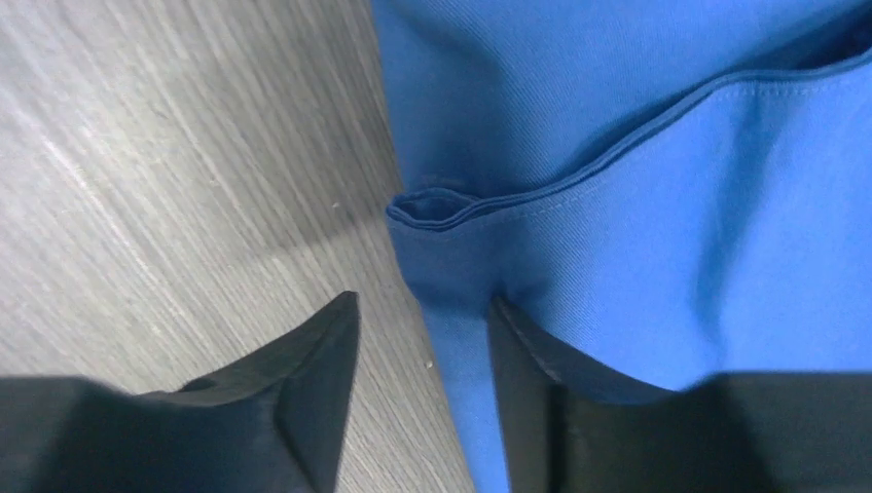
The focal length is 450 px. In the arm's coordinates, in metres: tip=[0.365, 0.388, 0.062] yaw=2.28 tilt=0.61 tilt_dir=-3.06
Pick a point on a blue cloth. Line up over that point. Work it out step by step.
Blue cloth: pixel (633, 134)
Where the gripper would land: (421, 305)
Offset right in the picture ~ 0.045 m
Offset up in the picture ~ 0.058 m
Picture right, in the arm's axes = (cos(yaw), sin(yaw)) = (cos(2.28), sin(2.28)) = (-0.651, 0.759)
Picture up, in the arm's axes = (-sin(yaw), cos(yaw)) = (-0.759, -0.651)
Move = offset right * picture right + offset up * picture up = 0.045 * (-0.651, 0.759) + 0.058 * (-0.759, -0.651) = (-0.073, -0.004) m
New position = tip + move = (0.365, 0.388) + (-0.073, -0.004) = (0.292, 0.384) m
Length of the move = sqrt((-0.073)**2 + (-0.004)**2) = 0.073 m
Lined up before the move (within 0.02 m)? 0.073 >= 0.02, so no
